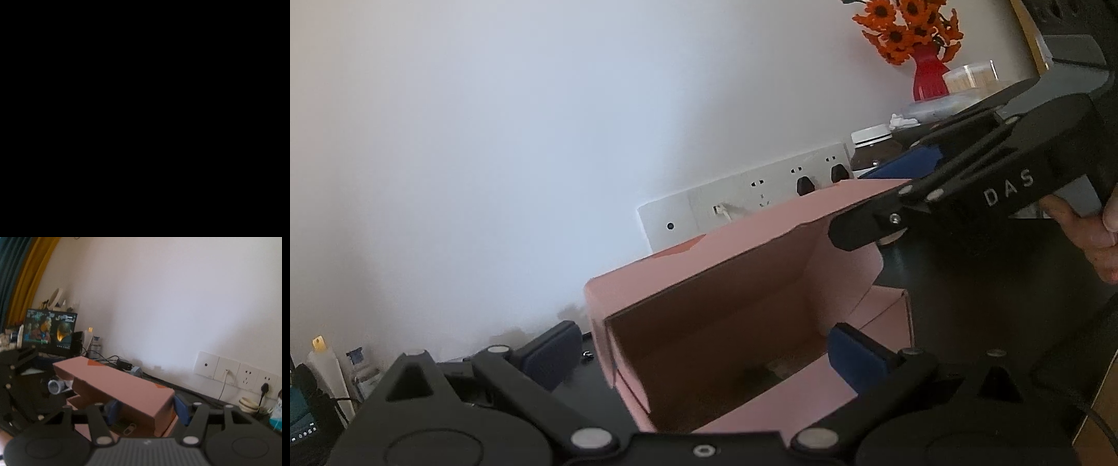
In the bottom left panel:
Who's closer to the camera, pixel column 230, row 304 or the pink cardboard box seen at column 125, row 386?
pink cardboard box seen at column 125, row 386
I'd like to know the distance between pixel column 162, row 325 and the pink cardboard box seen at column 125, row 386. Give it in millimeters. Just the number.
522
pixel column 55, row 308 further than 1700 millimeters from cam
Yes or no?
No.
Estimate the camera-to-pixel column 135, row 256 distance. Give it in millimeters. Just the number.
726
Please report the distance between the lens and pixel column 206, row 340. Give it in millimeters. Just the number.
522
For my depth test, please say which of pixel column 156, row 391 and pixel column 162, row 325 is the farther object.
pixel column 162, row 325
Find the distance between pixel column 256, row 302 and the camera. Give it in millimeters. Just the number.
397
